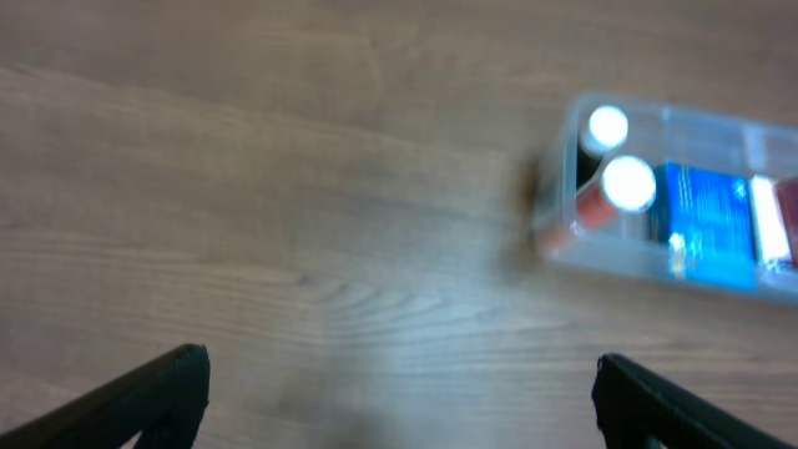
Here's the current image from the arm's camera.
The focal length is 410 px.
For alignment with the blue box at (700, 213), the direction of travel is right.
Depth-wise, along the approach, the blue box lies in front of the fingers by 11.0 in.
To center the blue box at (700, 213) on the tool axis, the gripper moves 11.3 in right and 3.4 in down.
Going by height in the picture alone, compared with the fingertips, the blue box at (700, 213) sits higher.
